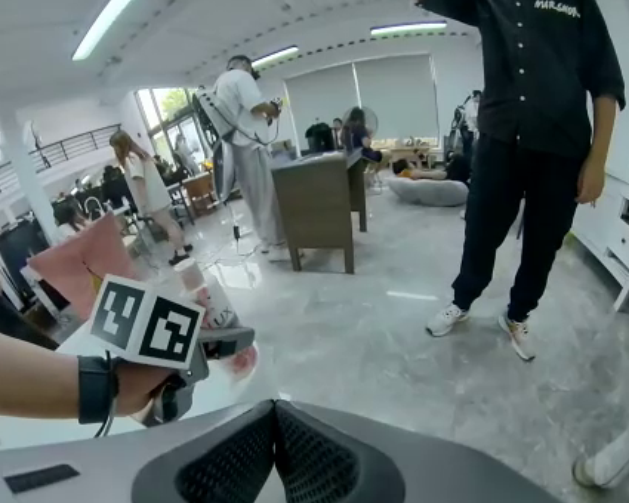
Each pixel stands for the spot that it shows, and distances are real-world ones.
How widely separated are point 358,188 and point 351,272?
81.7 centimetres

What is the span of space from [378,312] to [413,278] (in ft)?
1.307

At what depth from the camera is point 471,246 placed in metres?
0.891

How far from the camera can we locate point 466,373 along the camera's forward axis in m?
0.804

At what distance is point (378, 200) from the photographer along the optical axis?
9.279 feet

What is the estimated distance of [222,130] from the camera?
1.404 meters

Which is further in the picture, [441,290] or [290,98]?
[290,98]

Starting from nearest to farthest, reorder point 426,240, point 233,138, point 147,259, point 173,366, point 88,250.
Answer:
point 173,366 < point 88,250 < point 233,138 < point 426,240 < point 147,259

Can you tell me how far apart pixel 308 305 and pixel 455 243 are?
132.6 centimetres

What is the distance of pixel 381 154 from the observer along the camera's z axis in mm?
2977

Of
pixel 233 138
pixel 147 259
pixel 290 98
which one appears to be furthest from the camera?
pixel 290 98

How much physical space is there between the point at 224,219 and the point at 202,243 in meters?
0.752

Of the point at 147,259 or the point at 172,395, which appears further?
the point at 147,259

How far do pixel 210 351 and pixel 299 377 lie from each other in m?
0.813

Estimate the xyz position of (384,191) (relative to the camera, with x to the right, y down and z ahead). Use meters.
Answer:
(0.964, -0.838, 3.125)

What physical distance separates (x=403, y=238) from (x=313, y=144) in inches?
116.68

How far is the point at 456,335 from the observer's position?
99.4cm

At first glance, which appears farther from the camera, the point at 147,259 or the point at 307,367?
the point at 147,259

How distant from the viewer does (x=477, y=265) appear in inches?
35.60

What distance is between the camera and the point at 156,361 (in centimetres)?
14.5

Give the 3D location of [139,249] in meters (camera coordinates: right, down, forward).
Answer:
(-2.523, -0.127, 2.697)

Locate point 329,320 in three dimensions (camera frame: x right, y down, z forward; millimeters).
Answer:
(88, 377, 1200)

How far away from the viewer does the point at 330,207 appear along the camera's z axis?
1.357 metres
